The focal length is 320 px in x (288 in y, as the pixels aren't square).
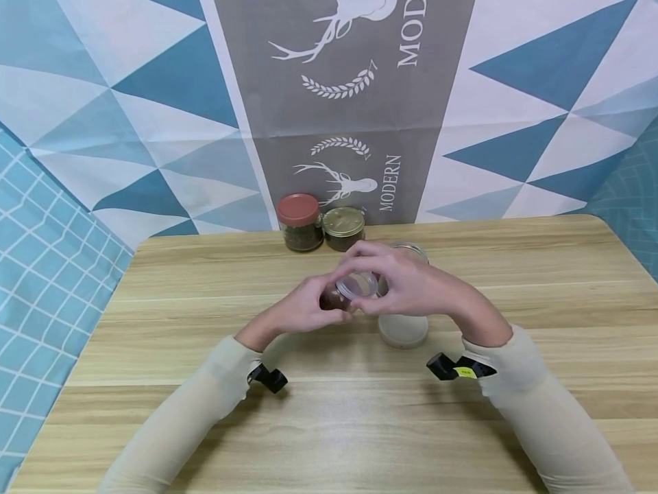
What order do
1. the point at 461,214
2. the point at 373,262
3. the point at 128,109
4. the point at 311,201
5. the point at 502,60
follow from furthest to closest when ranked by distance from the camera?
the point at 461,214 > the point at 311,201 > the point at 128,109 > the point at 502,60 > the point at 373,262

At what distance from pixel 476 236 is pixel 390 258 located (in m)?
0.406

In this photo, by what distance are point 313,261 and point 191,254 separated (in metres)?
0.266

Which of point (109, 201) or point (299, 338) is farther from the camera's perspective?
point (109, 201)

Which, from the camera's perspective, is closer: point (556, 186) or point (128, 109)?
point (128, 109)

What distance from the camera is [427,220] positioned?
2.279 feet

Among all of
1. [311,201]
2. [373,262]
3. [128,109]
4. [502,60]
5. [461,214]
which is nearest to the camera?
[373,262]

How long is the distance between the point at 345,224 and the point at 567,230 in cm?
45.3

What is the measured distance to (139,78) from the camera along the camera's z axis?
43.8 centimetres

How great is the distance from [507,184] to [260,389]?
1.936 feet

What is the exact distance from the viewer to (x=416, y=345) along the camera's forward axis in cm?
50.9

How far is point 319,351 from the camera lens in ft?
1.694

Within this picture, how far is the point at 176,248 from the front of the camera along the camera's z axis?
69.7 cm

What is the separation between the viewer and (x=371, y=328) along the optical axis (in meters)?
0.547

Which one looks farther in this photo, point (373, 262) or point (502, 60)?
point (502, 60)

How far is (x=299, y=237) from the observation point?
0.637 meters

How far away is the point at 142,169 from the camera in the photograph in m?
0.564

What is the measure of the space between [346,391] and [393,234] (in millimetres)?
368

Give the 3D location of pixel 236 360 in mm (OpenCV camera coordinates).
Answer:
(-116, 157, 395)

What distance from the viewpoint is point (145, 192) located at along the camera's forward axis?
606mm

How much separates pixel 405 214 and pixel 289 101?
347mm

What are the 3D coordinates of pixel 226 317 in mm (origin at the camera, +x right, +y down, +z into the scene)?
(-188, 143, 577)

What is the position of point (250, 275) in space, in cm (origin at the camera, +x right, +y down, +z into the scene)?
(-15.7, 6.3, 63.3)
